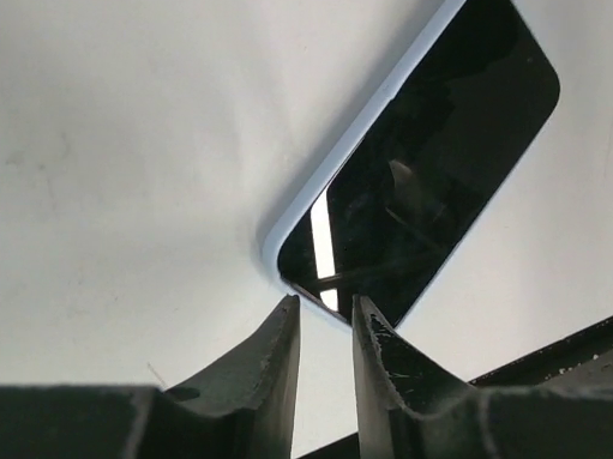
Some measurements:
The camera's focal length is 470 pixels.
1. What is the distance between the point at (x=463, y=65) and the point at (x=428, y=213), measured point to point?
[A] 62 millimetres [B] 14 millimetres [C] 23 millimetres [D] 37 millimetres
A
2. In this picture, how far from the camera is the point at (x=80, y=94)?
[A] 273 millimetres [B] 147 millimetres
B
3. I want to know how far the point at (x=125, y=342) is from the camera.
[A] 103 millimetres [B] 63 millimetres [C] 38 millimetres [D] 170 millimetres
D
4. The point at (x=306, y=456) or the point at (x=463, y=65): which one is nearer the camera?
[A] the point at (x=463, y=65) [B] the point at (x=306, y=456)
A
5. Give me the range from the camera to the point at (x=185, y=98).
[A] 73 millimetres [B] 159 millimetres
B
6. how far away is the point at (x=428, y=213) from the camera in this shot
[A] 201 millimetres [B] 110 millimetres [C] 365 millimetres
A
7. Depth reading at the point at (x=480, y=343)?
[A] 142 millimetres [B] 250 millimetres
B
